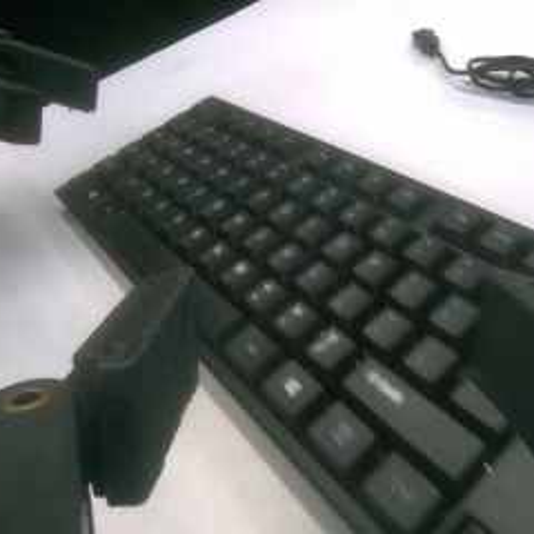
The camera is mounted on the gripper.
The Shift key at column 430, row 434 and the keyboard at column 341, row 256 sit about 3.2 inches from each other.
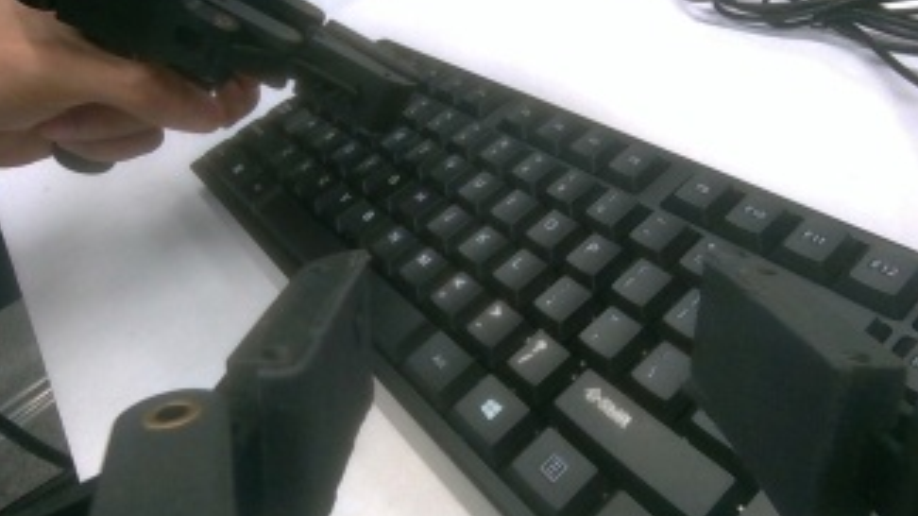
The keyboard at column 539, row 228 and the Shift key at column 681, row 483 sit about 3.7 inches from each other.
